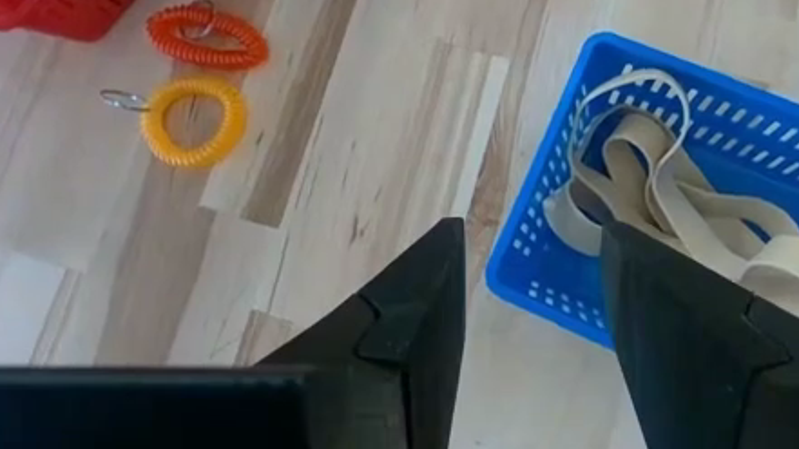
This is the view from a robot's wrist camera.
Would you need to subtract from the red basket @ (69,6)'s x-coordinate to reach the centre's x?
no
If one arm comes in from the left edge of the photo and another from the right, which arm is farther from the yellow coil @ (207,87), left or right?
right
